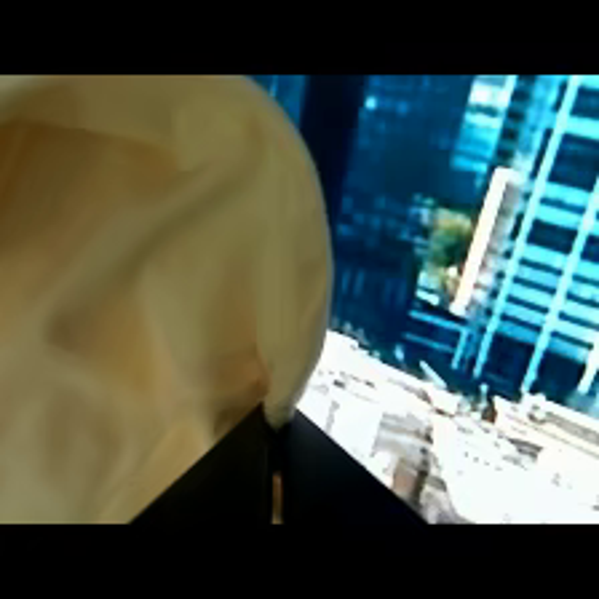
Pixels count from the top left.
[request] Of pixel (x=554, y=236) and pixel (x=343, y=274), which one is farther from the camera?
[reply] pixel (x=343, y=274)
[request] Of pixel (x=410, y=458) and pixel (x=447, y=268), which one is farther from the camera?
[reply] pixel (x=410, y=458)
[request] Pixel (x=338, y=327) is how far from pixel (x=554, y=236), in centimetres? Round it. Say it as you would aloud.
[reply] six centimetres
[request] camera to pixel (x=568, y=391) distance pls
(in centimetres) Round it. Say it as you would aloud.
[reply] fifteen centimetres
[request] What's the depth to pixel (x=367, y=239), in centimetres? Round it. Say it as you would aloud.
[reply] sixteen centimetres
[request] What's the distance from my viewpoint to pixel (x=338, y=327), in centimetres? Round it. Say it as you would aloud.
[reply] seventeen centimetres
